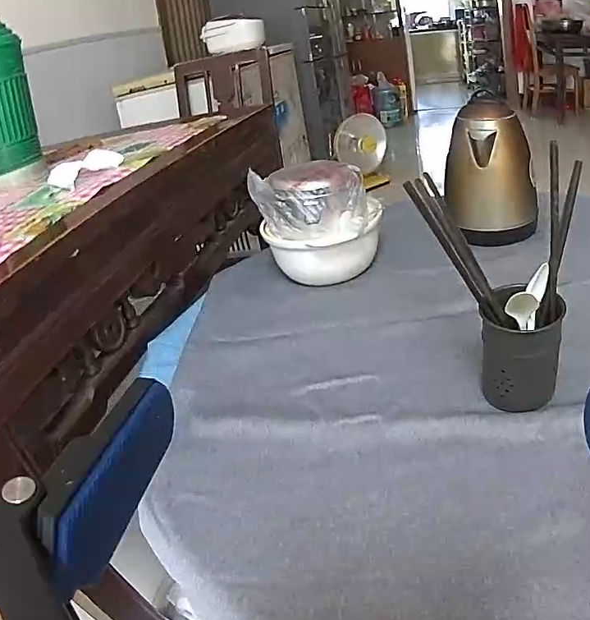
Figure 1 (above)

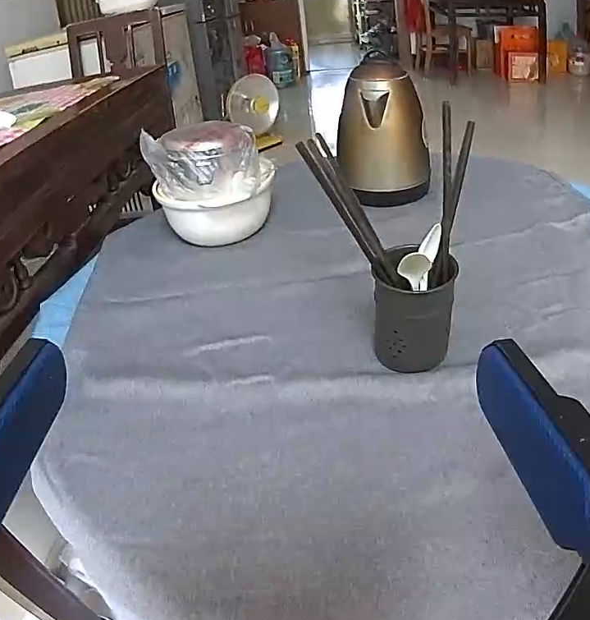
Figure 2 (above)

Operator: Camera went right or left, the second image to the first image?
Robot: Left.
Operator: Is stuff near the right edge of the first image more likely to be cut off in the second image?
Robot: No.
